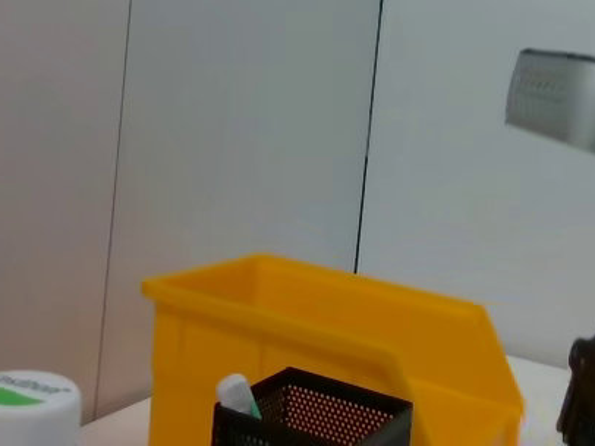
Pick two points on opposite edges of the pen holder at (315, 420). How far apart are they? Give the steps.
True span ≈ 9.9 cm
Edges: (214, 406), (411, 406)
Span in the image = 411 − 214 = 197 px
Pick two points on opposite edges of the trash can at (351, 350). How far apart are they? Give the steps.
True span ≈ 22.6 cm
Edges: (153, 350), (501, 350)
Span in the image = 501 − 153 = 348 px
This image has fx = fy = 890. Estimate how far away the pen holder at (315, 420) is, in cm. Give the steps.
Distance from the camera = focal length × true span ÷ span in the image = 890 × 9.9 ÷ 197 = 44.7 cm
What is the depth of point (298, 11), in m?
0.84
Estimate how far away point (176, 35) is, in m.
0.69
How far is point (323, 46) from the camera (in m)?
0.89
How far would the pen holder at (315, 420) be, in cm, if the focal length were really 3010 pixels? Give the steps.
Distance from the camera = focal length × true span ÷ span in the image = 3010 × 9.9 ÷ 197 = 151.3 cm
